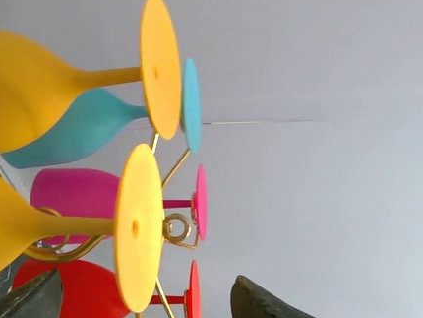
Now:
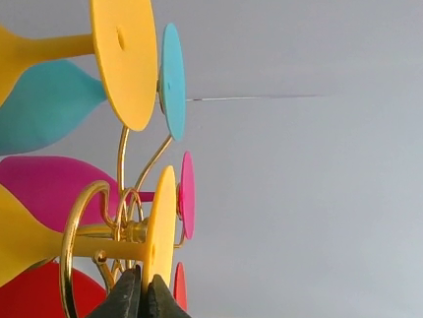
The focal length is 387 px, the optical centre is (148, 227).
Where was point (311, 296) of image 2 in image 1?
[317, 312]
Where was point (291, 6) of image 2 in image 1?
[291, 42]
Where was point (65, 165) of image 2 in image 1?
[95, 176]
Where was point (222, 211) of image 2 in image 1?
[231, 226]
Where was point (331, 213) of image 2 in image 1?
[332, 228]
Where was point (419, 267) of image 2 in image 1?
[420, 283]
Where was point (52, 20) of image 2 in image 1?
[82, 53]
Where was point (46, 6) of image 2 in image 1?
[78, 41]
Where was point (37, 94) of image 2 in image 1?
[78, 114]
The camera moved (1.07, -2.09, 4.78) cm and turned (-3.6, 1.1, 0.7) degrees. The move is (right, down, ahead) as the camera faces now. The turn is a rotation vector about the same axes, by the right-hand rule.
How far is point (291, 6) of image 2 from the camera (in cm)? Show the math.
Match in image 1: (291, 42)
Lens distortion: small
With the camera's turn undone = (291, 42) rotated by (3.6, -1.1, -0.7) degrees = (285, 11)
Parallax in x = 285 − 291 = -6 px, too small to triangulate
Depth by eye ≈ 37.9 cm
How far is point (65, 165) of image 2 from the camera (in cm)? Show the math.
Match in image 1: (95, 176)
Lens distortion: small
With the camera's turn undone = (95, 176) rotated by (3.6, -1.1, -0.7) degrees = (86, 152)
Parallax in x = 86 − 65 = 21 px
Pixels from centre = 86 − 148 = -62 px
Depth = (focal length × move right − pixels from centre × move ahead) ÷ parallax = (387 × 1.07 − (-62) × 4.78) ÷ 21 = (414.09 − (-296.36)) ÷ 21 = 710.45 ÷ 21 = 33.8 cm
